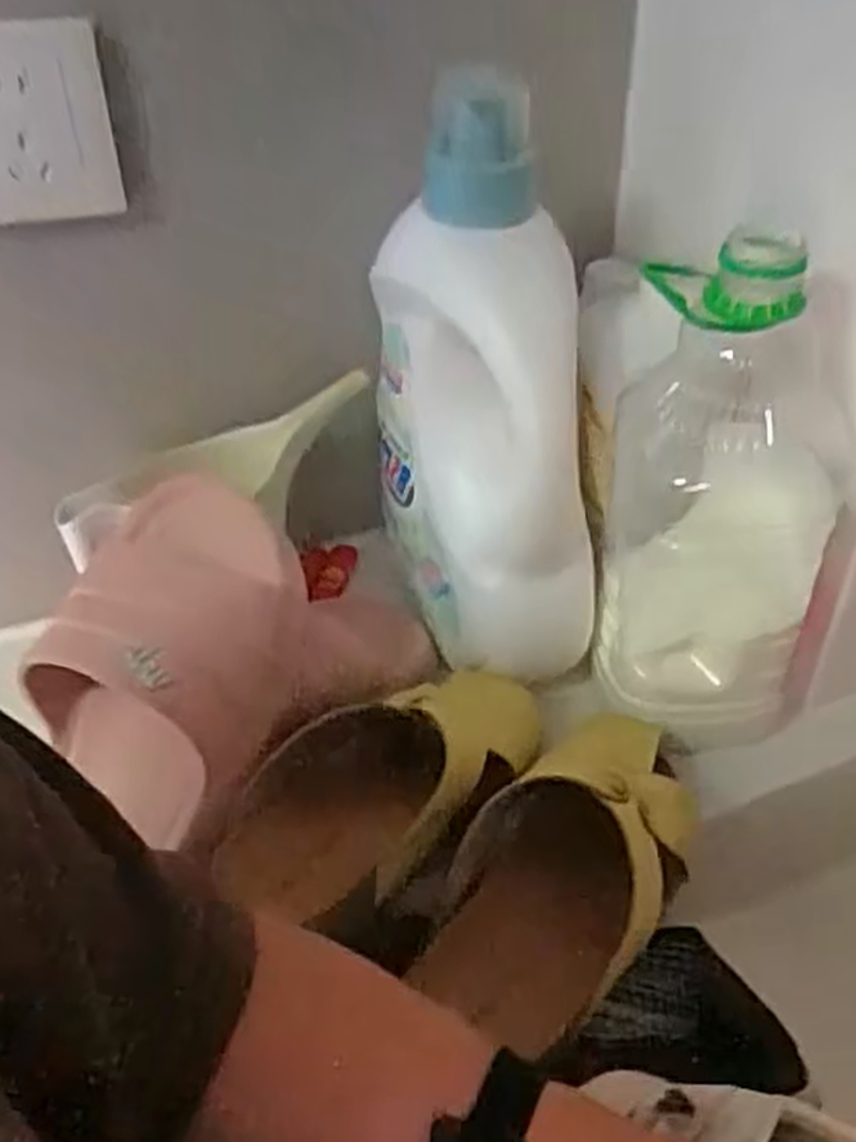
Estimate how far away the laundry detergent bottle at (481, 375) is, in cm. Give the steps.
Opposite edges: (461, 65), (501, 673)
Actual span ≈ 34.0 cm
Span in the image = √((501 − 461)² + (673 − 65)²) = 609 px
Focal length ≈ 1050 px
Distance from the camera = focal length × actual span ÷ span in the image = 1050 × 34.0 ÷ 609 = 58.6 cm
